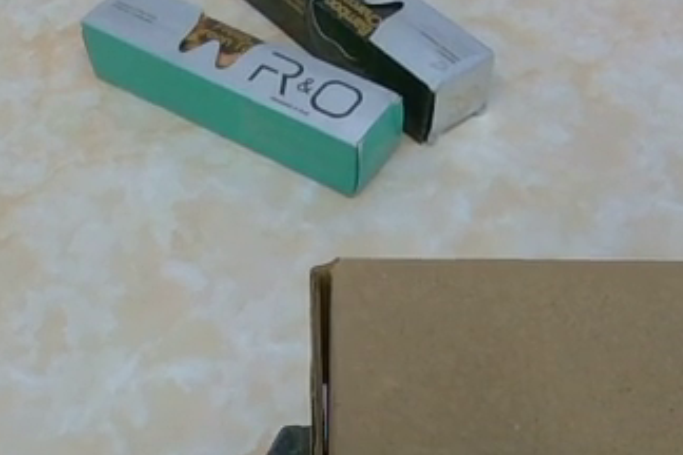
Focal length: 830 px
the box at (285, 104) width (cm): 6
